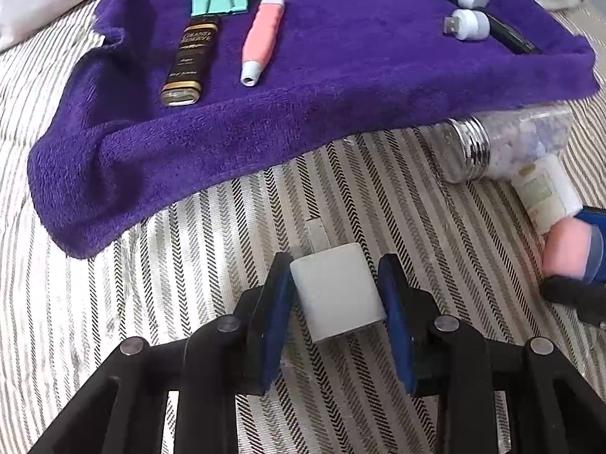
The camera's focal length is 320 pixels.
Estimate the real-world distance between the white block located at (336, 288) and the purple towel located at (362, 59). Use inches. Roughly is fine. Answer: About 6 inches.
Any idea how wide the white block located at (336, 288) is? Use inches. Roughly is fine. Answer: The white block located at (336, 288): about 1 inch.
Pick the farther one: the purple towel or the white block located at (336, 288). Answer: That's the purple towel.
